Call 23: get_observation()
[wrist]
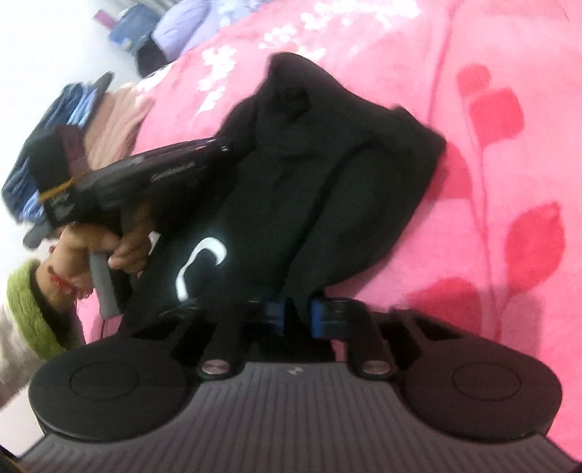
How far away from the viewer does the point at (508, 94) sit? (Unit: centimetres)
12.4
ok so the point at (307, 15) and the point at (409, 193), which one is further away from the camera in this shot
point at (307, 15)
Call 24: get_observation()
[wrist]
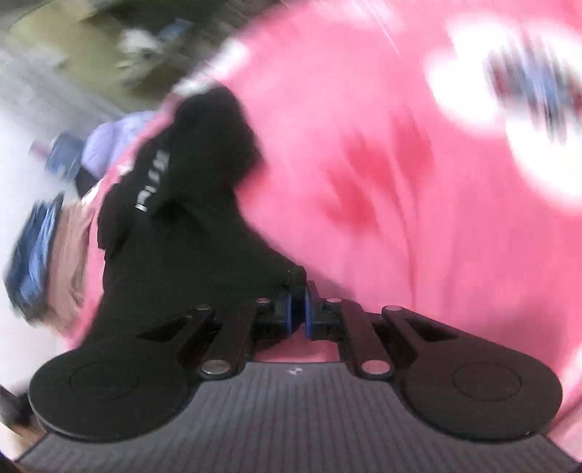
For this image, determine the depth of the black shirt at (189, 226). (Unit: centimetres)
32.2
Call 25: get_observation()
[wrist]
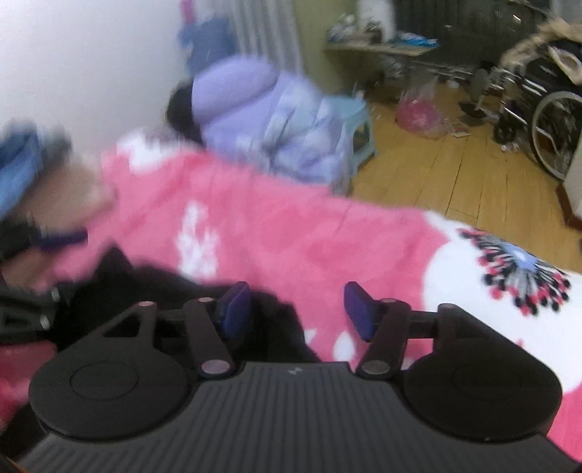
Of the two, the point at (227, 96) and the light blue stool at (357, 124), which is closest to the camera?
point at (227, 96)
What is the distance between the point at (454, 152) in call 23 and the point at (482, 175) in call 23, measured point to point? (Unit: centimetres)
2.2
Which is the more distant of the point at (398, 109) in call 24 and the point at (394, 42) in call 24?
point at (394, 42) in call 24
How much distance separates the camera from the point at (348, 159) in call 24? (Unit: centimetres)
24.5
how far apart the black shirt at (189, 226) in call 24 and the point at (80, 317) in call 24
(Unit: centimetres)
45.4
